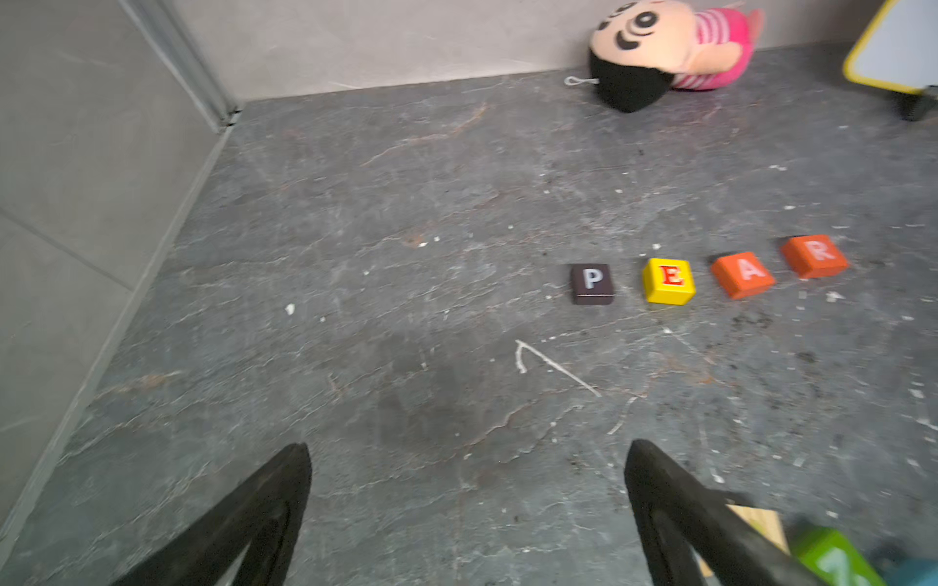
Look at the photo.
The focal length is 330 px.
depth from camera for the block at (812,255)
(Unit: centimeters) About 26.5 centimeters.
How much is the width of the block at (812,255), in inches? About 1.4 inches.
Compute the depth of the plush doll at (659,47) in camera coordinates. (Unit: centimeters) About 32.9 centimeters.
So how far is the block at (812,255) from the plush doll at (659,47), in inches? About 9.0 inches.
